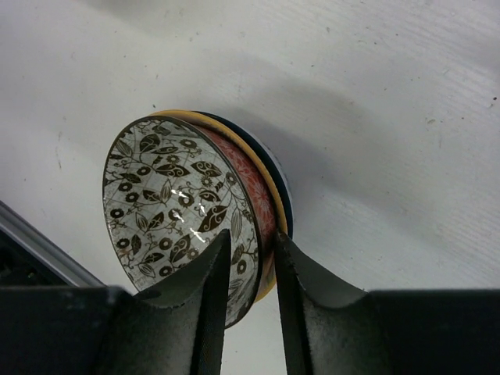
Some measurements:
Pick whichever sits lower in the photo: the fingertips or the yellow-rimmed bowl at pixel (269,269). the yellow-rimmed bowl at pixel (269,269)
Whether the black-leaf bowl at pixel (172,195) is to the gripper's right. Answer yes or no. no
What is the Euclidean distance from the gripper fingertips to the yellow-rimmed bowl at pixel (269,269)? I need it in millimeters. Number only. 22
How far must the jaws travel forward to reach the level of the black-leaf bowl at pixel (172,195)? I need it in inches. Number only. 2.0
